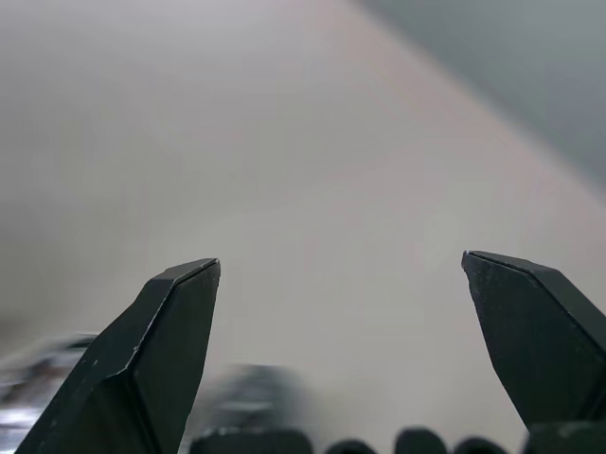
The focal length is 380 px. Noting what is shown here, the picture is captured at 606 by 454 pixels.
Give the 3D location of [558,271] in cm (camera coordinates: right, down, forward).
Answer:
(5.5, 1.0, 7.8)

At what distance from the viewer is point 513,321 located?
0.269 feet

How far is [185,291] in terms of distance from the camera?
0.257ft

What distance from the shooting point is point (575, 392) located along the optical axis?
0.065 metres

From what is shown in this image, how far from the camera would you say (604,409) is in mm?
60

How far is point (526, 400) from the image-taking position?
7.6cm

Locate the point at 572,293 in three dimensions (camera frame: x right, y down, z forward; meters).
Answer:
(0.054, 0.013, 0.072)

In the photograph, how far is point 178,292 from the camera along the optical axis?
0.076 meters

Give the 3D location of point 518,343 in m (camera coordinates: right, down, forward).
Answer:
(0.048, 0.026, 0.080)

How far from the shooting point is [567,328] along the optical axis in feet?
0.217

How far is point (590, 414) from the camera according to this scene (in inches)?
2.44

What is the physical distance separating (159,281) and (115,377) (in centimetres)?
2.4

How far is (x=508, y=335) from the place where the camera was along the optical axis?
0.083m

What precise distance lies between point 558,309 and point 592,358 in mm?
10

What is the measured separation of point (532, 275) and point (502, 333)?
0.056 ft
